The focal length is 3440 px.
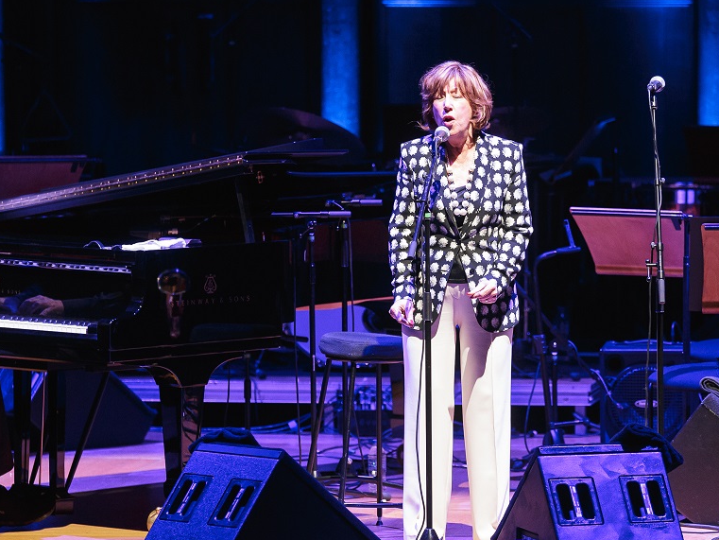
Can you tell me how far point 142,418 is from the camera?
56.1 ft

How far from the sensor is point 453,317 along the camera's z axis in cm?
1142

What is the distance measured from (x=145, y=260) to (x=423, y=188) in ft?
4.89

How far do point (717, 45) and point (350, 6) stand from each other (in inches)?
97.1

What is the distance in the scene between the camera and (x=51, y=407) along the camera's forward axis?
45.3ft

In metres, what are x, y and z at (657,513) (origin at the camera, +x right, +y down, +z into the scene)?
(0.92, 0.75, 10.59)

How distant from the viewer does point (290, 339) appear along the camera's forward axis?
13104 mm

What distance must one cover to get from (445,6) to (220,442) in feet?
39.8

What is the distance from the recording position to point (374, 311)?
1805cm

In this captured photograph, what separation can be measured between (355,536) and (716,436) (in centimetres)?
220

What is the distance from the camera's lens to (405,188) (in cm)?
1143

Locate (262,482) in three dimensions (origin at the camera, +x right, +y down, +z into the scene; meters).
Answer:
(-0.29, 0.64, 10.44)

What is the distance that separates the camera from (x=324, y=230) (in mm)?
15060

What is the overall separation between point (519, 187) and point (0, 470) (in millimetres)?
2585

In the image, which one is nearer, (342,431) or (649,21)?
(342,431)

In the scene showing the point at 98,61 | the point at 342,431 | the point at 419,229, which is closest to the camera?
the point at 419,229

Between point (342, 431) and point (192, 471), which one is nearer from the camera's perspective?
point (192, 471)

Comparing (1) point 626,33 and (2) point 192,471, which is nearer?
(2) point 192,471

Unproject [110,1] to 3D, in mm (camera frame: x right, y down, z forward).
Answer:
(-1690, -1818, 23423)

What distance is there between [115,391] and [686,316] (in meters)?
3.20

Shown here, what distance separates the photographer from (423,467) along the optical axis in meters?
11.8

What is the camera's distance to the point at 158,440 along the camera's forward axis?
17605 millimetres

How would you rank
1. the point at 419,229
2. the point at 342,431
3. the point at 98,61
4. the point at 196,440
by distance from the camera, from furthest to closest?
the point at 98,61
the point at 342,431
the point at 196,440
the point at 419,229
